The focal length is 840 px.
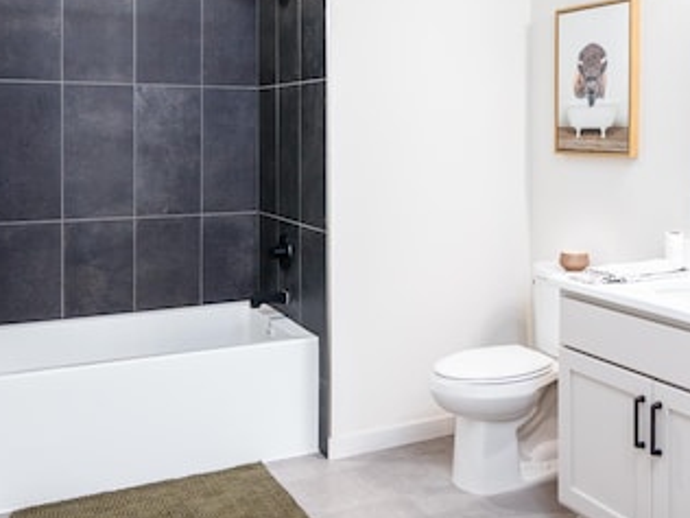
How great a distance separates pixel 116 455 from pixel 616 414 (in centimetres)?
187

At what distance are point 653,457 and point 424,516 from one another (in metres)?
0.95

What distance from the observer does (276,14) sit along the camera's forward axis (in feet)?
12.8

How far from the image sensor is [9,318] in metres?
3.88

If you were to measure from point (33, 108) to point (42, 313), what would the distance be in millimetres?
907

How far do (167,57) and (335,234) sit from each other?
50.5 inches

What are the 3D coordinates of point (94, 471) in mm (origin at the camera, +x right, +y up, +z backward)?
(-910, -773, -3292)

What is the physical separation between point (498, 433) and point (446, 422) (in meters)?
0.62

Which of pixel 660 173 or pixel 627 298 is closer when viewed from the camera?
pixel 627 298

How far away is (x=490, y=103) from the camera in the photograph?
145 inches

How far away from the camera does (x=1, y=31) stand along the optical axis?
12.3ft

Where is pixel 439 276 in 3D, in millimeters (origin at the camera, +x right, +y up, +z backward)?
(420, -75, -3690)

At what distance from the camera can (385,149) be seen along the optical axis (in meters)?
3.51

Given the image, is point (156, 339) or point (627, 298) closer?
point (627, 298)

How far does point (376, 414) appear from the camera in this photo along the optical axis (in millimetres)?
3644

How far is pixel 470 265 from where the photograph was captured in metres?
3.75

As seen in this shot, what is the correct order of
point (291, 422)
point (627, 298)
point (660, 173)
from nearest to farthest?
1. point (627, 298)
2. point (660, 173)
3. point (291, 422)

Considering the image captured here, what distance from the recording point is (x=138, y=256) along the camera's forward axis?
4.06 m

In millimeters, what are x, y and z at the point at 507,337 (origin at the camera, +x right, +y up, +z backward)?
(754, -361, -3879)

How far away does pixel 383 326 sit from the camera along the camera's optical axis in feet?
11.8

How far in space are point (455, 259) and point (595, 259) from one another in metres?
0.63

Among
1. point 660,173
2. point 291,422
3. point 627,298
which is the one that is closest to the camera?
point 627,298

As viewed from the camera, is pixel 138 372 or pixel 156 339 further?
pixel 156 339
